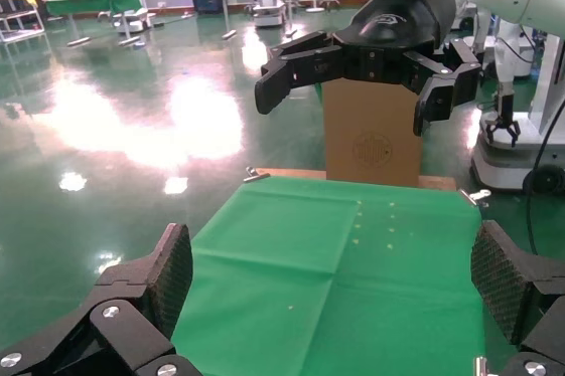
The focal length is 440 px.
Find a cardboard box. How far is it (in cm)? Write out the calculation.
Location: (375, 147)
Edges: (325, 129), (414, 134)
Size in pixels = √((414 − 325)² + (134 − 129)²) = 89 px
Actual size ≈ 36.5 cm
Depth = focal length × actual size / size in pixels = 440 × 36.5 / 89 = 180.4 cm
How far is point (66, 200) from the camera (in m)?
2.55
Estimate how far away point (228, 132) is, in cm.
324.1
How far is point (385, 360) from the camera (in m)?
0.69
